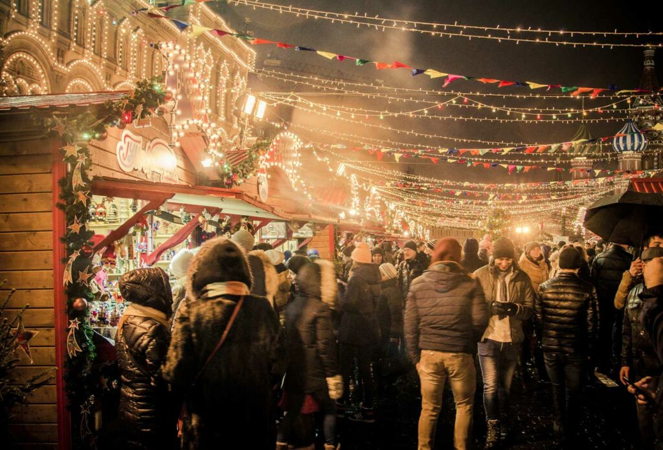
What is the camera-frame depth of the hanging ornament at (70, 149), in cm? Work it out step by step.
Opposite edges: (61, 148), (82, 148)
Actual size parallel to the image plane ≈ 20.8 cm
Size in the image = 82 - 61 = 21 px
Focal length ≈ 480 px
Depth = focal length · actual size / size in the image = 480 · 20.8 / 21 = 475.4 cm
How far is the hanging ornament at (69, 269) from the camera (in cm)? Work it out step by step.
Opposite edges: (75, 250), (65, 285)
Actual size parallel to the image plane ≈ 36.6 cm
Size in the image = √((75 - 65)² + (285 - 250)²) = 36 px
Depth = focal length · actual size / size in the image = 480 · 36.6 / 36 = 488.0 cm
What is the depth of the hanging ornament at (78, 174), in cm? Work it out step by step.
Opposite edges: (78, 160), (79, 186)
Actual size parallel to the image plane ≈ 26.4 cm
Size in the image = √((79 - 78)² + (186 - 160)²) = 26 px
Depth = focal length · actual size / size in the image = 480 · 26.4 / 26 = 487.4 cm
